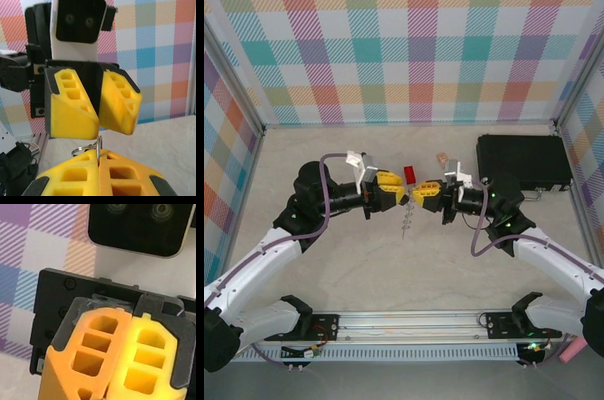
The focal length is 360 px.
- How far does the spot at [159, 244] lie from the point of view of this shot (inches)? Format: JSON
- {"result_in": 6.4}
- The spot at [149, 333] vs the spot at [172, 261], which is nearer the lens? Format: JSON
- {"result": "spot at [149, 333]"}
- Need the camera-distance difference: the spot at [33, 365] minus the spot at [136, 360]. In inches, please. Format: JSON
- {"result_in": 2.5}
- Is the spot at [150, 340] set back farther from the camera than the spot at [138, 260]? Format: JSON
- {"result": false}
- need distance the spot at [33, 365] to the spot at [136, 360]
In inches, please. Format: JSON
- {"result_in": 3.3}
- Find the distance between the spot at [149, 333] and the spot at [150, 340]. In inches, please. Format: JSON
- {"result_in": 0.1}
